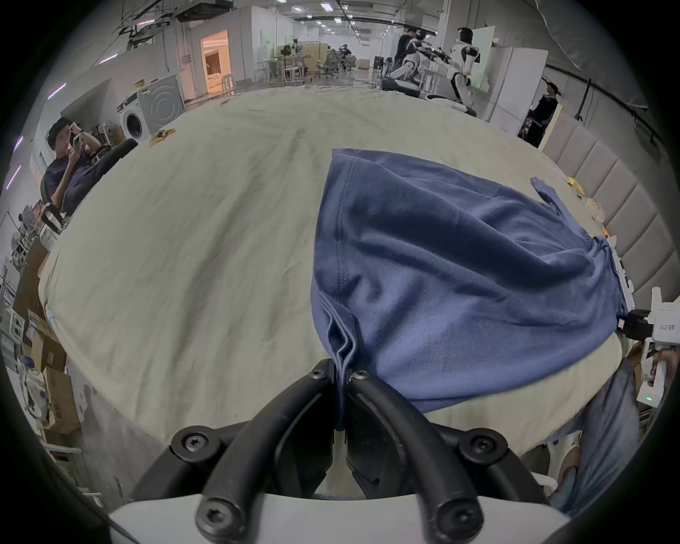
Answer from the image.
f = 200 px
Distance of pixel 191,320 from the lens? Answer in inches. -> 4.6
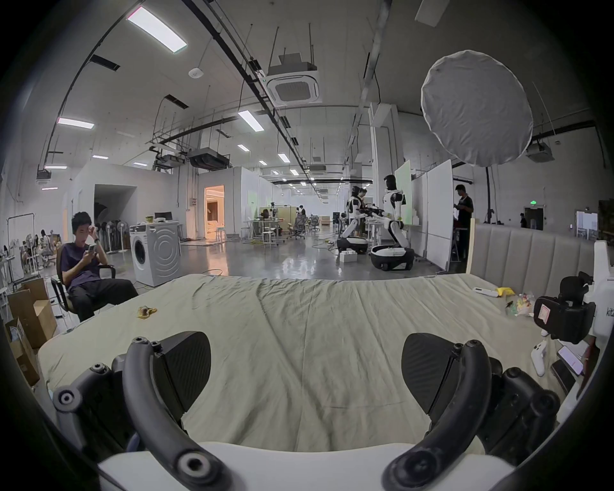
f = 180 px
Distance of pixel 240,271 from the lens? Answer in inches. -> 117.2
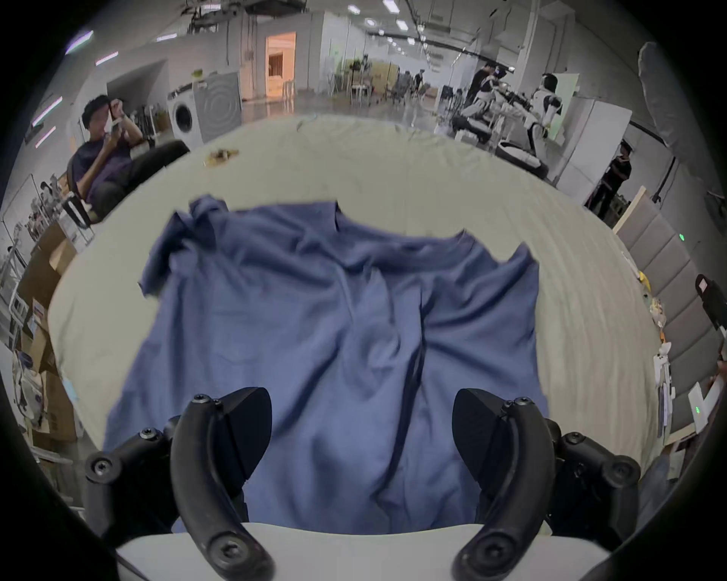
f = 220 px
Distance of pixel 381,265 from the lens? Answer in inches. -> 8.5
